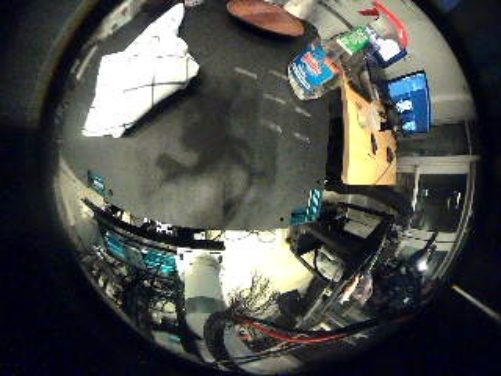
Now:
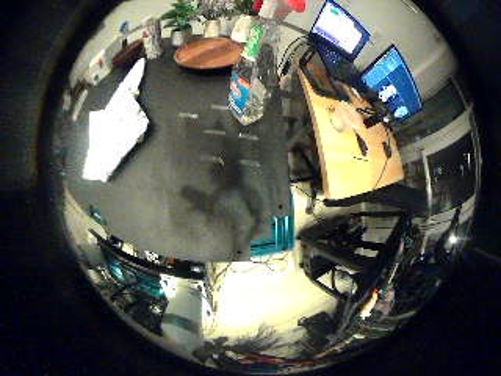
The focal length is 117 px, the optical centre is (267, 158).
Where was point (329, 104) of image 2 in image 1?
[358, 100]
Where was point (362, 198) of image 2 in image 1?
[361, 189]
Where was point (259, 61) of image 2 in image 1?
[351, 57]
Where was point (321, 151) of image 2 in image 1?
[348, 139]
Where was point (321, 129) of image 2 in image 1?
[350, 120]
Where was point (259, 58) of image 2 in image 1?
[352, 54]
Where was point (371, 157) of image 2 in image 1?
[378, 157]
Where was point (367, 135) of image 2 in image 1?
[379, 137]
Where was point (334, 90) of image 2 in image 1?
[362, 87]
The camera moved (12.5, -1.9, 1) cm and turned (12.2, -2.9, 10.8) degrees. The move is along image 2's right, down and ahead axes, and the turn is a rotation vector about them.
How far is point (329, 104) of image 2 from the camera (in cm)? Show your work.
Match in image 1: (358, 100)
Lens distortion: too large to triangulate
Depth: about 47.4 cm
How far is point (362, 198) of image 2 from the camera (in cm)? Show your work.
Match in image 1: (361, 189)
Lens distortion: too large to triangulate
Depth: about 49.0 cm
